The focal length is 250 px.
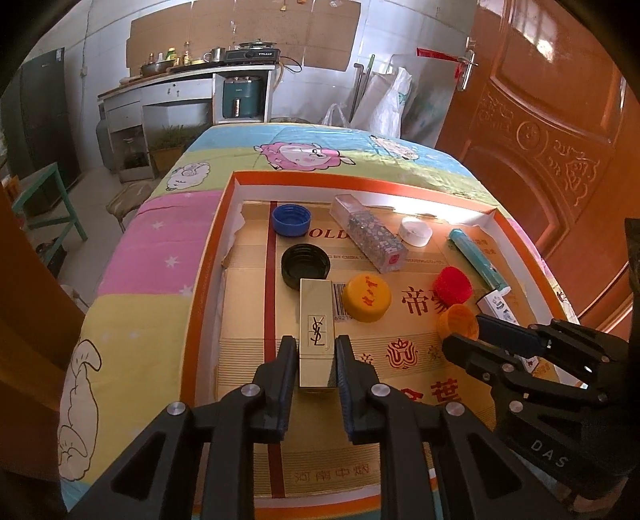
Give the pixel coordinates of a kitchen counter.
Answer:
(180,80)

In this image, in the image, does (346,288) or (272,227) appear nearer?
(346,288)

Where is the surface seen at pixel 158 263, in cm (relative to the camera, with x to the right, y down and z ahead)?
(-11.8, -1.2, 15.4)

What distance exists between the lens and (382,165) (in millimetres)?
313

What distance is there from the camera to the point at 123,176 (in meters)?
1.29

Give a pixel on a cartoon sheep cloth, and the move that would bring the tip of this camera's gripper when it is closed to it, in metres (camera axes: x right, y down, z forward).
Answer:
[152, 248], offset (-0.131, -0.060, 0.032)

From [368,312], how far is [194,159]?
0.970 feet

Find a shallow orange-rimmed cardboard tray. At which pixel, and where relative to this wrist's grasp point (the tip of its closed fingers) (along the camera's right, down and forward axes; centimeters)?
[212, 256], offset (-6.3, -4.9, 0.7)

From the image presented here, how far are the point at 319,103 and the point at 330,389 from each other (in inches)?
77.41

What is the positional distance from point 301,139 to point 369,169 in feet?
0.43

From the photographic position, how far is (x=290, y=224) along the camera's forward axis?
186 mm

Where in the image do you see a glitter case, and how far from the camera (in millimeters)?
[368, 238], 172 millimeters

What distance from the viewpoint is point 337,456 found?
0.10 metres

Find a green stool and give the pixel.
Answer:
(61, 188)

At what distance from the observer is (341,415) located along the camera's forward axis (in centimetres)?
11.1

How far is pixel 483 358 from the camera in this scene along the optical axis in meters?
0.11

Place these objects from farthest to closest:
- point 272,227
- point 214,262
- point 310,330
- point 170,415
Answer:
point 272,227
point 214,262
point 310,330
point 170,415

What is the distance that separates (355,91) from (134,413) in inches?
80.87

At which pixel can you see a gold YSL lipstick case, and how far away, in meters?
(317,332), 0.119 meters

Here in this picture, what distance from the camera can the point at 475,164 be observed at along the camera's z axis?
639 mm

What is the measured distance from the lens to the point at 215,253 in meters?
0.14

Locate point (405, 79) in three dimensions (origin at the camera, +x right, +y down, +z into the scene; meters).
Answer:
(0.452, -1.036, 0.893)

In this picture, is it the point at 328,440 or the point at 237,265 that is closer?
the point at 328,440
